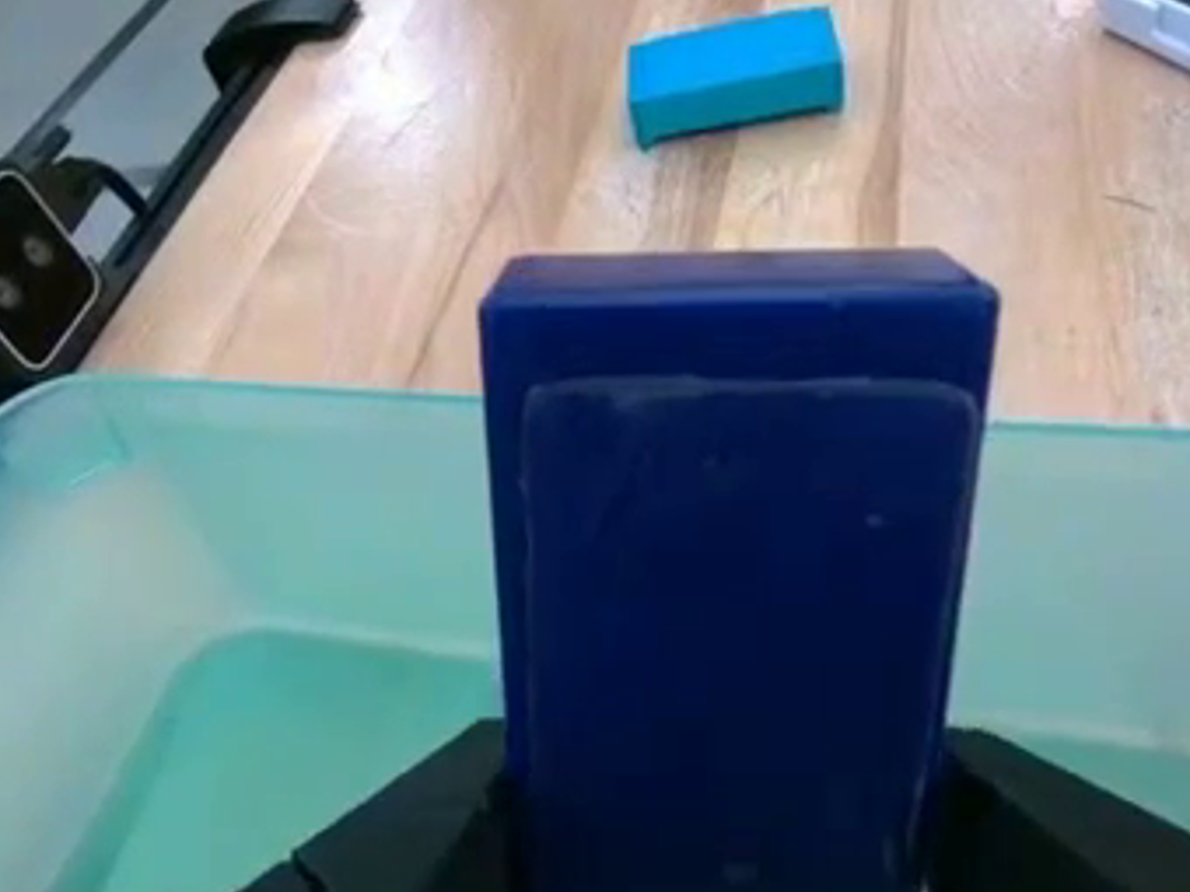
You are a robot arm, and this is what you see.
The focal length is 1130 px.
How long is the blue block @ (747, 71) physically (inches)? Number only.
2.4

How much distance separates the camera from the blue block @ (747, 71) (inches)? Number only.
12.6

